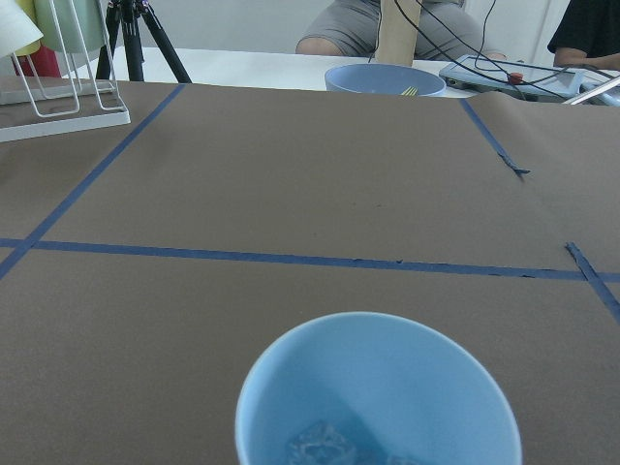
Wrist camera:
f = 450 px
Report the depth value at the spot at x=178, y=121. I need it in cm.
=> About 53.2 centimeters
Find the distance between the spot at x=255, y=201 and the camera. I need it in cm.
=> About 38.7 centimeters
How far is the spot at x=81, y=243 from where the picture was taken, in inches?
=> About 12.9 inches
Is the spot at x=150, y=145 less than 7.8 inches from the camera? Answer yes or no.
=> No
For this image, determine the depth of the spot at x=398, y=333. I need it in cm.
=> About 15.4 centimeters
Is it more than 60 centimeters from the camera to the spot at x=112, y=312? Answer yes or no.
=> No
